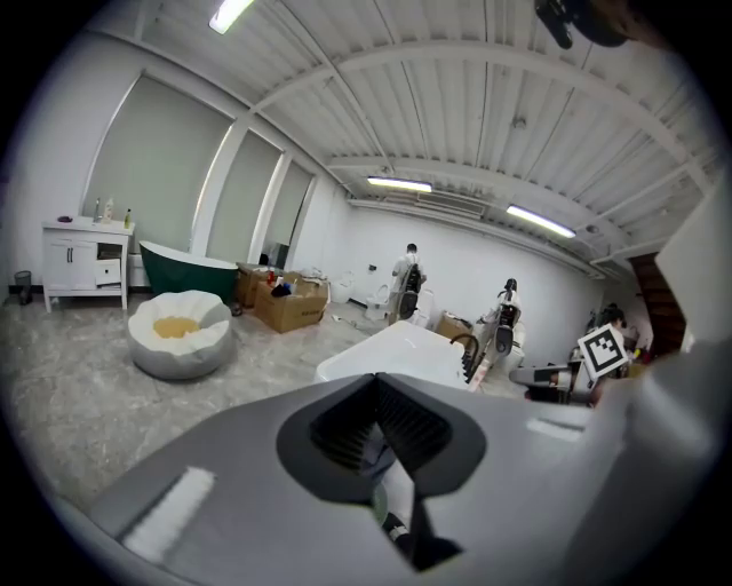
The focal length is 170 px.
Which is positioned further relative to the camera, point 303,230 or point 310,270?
point 303,230

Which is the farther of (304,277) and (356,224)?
(356,224)

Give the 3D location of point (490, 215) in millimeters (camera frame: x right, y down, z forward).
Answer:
(2546, -1589, 3038)

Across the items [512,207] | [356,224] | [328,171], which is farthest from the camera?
[356,224]

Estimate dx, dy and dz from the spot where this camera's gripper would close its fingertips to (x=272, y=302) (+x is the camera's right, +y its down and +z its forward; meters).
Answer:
(-1.102, 0.079, 1.706)

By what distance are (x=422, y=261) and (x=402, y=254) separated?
49.6 centimetres

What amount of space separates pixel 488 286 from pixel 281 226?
427.1 centimetres

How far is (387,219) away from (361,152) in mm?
1759

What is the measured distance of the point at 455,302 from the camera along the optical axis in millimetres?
3428

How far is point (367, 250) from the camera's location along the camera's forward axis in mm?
4167

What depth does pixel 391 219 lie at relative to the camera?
3947mm

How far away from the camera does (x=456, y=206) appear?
108.68 inches

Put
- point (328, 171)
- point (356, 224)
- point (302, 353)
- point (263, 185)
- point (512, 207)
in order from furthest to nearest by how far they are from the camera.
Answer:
point (356, 224), point (328, 171), point (263, 185), point (512, 207), point (302, 353)

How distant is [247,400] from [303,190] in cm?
346.5

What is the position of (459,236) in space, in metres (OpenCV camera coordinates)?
(1.944, -1.184, 3.398)

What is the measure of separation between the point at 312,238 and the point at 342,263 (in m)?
1.156

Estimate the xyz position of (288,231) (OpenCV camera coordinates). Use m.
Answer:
(-1.565, -1.160, 3.102)

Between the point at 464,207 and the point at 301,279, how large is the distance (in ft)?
9.778

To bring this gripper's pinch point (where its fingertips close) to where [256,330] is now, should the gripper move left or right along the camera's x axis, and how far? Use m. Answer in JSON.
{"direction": "left", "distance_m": 1.233}

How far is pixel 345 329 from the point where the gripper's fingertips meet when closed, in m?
2.558

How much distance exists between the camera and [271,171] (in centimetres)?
226.8

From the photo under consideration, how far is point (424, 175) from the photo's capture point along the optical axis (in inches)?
101.23

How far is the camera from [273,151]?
7.000 feet

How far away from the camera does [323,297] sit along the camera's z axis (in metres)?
2.282

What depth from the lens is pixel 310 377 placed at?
4.336ft

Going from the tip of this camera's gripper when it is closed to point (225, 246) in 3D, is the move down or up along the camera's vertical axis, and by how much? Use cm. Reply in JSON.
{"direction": "up", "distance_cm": 71.5}

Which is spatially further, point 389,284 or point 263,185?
point 389,284
